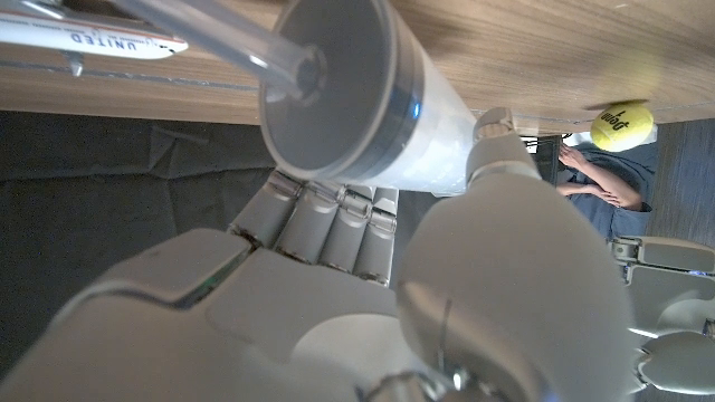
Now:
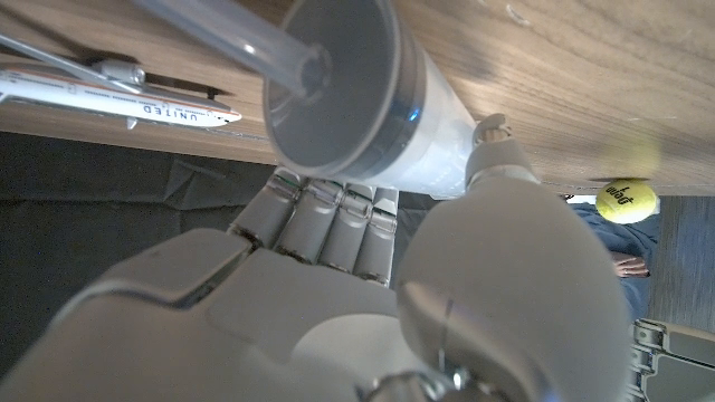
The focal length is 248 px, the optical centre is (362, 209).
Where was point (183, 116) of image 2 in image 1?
[120, 46]
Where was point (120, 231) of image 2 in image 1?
[110, 205]
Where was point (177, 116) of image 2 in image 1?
[112, 46]
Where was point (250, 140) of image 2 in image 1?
[219, 90]
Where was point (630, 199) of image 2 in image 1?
[626, 123]
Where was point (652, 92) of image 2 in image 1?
out of view
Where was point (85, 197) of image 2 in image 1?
[67, 172]
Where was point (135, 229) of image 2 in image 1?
[125, 201]
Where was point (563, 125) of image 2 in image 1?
[544, 26]
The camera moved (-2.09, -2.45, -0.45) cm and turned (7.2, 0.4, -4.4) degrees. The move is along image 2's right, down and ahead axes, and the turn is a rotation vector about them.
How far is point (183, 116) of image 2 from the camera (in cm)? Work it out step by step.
In image 1: (120, 46)
Lens distortion: small, but non-square pixels can throw off triangulation
Depth: about 15.7 cm
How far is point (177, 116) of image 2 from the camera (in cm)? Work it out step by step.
In image 1: (112, 46)
Lens distortion: small, but non-square pixels can throw off triangulation
Depth: about 15.6 cm
